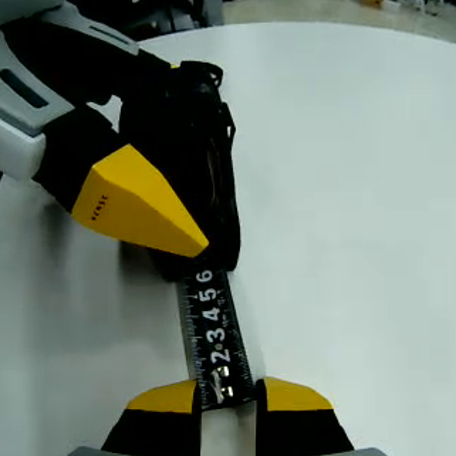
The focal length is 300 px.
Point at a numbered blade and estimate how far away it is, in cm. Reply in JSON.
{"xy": [213, 327], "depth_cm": 12.4}
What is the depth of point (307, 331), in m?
0.131
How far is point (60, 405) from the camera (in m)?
0.116
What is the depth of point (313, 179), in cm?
17.8
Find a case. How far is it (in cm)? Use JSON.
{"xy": [199, 161], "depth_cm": 13.2}
